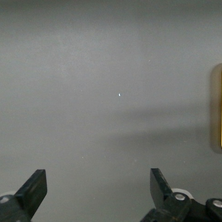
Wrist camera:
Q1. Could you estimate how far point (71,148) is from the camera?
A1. 54.1 cm

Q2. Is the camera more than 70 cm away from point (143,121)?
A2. no

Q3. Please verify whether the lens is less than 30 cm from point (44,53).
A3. no

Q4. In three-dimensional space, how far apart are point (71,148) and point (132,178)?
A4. 21.1 cm

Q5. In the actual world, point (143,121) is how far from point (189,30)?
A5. 27.0 cm

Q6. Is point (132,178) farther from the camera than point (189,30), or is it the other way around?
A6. point (132,178)

